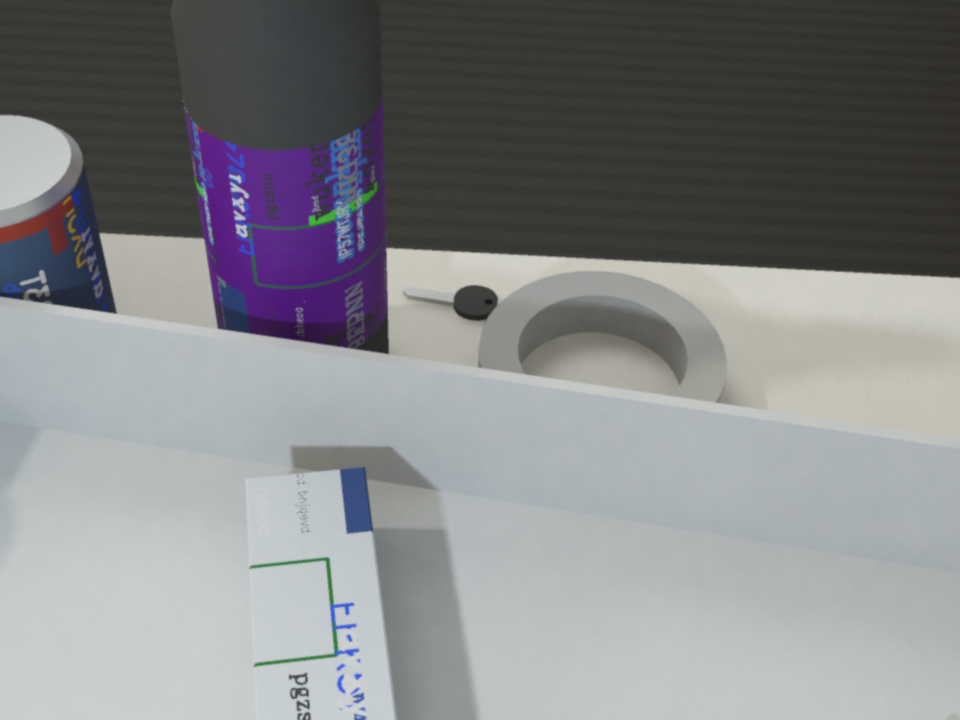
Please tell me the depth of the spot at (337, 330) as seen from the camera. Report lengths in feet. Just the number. 1.9
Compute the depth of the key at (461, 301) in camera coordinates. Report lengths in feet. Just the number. 2.2
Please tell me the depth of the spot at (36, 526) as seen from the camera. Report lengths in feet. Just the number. 1.8
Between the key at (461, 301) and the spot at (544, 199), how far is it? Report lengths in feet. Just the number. 4.8
